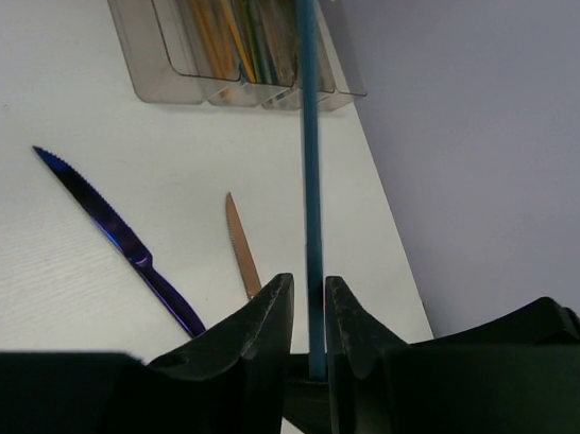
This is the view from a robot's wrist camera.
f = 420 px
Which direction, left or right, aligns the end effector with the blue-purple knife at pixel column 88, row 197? Left.
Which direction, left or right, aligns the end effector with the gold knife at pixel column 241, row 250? Left.
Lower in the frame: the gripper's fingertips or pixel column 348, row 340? Pixel column 348, row 340.
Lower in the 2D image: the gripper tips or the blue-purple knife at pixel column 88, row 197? The gripper tips.
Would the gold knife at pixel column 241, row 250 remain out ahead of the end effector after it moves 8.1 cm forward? Yes.
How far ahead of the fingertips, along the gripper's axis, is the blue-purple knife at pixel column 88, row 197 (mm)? Roughly 142 mm.
